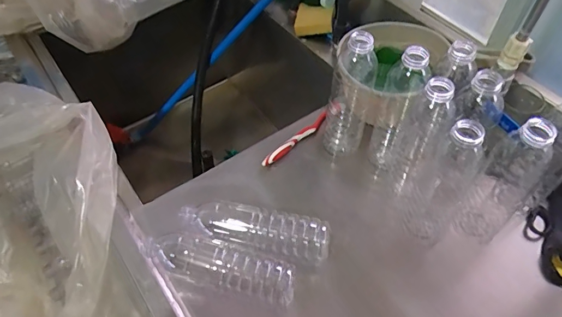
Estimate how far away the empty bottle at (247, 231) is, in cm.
57.5
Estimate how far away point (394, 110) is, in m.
0.57
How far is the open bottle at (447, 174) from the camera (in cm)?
52.5
